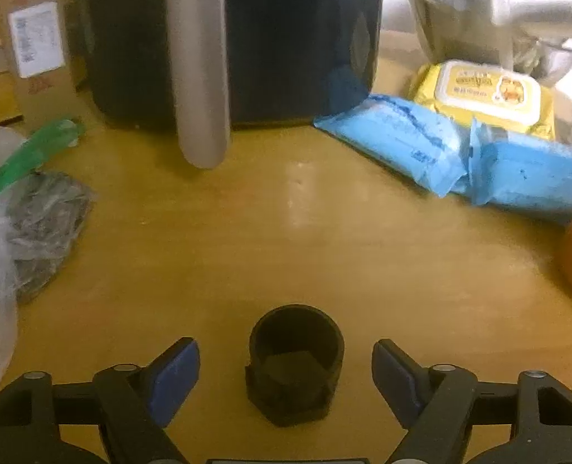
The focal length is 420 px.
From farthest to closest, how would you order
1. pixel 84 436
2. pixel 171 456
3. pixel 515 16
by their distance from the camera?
pixel 515 16 → pixel 84 436 → pixel 171 456

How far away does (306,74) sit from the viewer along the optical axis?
30.3 cm

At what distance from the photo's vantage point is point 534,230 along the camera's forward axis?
0.884 ft

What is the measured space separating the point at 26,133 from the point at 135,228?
19.1cm

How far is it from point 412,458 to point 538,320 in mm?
210

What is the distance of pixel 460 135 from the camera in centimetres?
29.7

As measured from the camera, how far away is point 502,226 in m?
0.271

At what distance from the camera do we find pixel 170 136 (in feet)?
1.087

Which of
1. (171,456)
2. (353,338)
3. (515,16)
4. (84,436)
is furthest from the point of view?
(515,16)

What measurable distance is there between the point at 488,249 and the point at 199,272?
0.188 metres

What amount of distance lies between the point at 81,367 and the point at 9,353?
51mm

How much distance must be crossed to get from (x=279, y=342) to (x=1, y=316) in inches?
6.68

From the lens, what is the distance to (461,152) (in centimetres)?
28.8

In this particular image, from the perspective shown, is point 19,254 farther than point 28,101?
No

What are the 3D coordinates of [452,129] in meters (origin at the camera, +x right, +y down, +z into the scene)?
(0.131, -0.082, 0.303)

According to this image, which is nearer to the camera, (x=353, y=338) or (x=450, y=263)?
(x=353, y=338)

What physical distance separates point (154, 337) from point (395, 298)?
13.6cm

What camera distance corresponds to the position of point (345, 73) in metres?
0.317

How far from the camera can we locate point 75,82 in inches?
13.68

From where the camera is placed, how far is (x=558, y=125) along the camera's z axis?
0.333 metres

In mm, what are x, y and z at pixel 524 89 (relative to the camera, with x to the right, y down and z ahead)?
(217, -132, 317)

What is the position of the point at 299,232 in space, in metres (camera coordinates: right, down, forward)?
(0.008, 0.000, 0.263)

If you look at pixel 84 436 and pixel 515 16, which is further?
pixel 515 16
